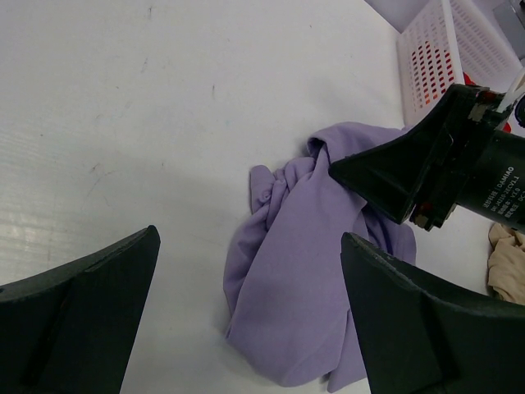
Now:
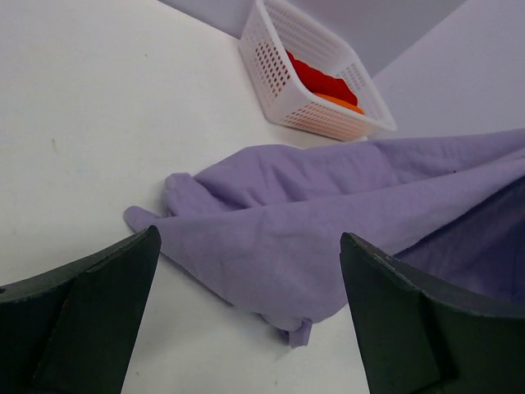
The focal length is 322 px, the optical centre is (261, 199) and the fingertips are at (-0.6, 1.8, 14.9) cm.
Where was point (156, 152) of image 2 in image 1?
[296, 125]
